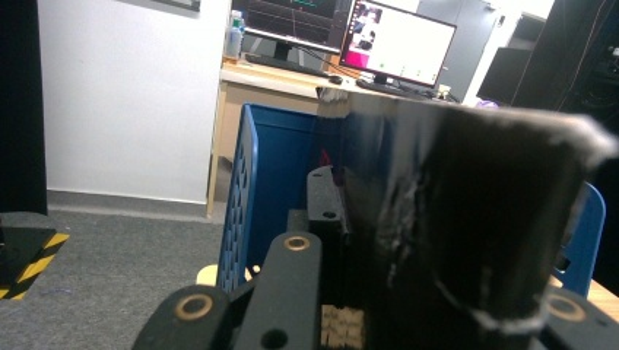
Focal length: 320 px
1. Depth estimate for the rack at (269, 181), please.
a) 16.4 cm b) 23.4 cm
b
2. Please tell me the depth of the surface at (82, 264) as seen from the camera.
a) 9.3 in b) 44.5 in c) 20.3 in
b
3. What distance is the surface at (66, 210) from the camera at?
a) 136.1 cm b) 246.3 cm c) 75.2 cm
a
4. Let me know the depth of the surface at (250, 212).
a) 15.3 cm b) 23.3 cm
a
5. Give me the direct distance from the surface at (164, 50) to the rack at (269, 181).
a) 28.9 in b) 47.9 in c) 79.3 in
b
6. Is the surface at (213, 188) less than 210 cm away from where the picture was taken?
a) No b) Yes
b
